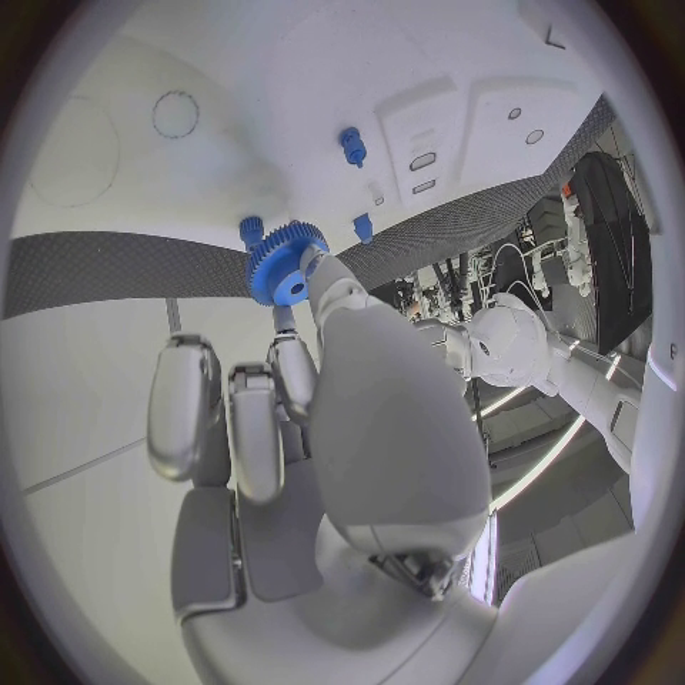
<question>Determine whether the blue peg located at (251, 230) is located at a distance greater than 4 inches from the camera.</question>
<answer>yes</answer>
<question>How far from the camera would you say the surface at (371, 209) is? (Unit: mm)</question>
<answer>about 190 millimetres</answer>
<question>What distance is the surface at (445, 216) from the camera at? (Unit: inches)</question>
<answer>about 9.8 inches</answer>
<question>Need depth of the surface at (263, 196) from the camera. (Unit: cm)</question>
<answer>about 12.7 centimetres</answer>
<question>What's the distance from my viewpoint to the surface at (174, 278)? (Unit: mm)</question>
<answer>about 179 millimetres</answer>
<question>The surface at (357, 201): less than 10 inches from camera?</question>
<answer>yes</answer>
